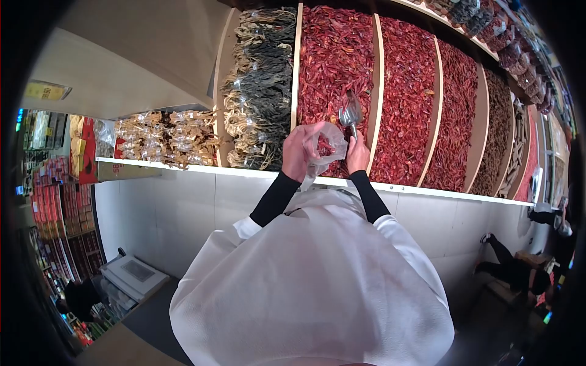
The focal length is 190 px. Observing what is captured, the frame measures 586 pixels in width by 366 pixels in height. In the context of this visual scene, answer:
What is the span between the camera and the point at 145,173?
59.95 inches

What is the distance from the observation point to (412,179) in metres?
0.629

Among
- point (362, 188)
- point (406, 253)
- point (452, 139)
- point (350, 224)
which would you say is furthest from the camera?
point (452, 139)

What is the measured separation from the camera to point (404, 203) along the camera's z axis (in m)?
1.522

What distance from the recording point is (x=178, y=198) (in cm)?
166.4

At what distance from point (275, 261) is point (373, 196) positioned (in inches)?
13.67

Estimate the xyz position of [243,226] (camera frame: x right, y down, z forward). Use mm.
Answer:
(-126, 101, 417)

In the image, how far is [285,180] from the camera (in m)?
0.402

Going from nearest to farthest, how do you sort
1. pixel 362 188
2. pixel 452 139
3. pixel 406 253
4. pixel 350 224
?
pixel 406 253 → pixel 350 224 → pixel 362 188 → pixel 452 139

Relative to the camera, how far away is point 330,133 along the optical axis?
0.472 metres

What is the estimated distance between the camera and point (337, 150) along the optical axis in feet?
1.661

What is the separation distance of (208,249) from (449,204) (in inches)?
79.12

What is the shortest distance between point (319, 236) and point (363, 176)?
283 mm

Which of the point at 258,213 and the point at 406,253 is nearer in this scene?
the point at 406,253

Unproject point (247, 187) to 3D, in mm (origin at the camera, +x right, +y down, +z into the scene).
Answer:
(-434, 38, 1583)

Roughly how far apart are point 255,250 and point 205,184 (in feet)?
5.001

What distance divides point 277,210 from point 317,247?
0.514 ft

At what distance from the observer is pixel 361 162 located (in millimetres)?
525

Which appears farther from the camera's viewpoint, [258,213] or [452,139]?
[452,139]

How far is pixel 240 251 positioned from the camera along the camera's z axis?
300 millimetres

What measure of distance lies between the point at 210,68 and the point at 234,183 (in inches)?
47.59

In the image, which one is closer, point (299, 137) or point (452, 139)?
point (299, 137)

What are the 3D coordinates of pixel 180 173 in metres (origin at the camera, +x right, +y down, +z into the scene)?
(-1.151, -0.089, 1.585)
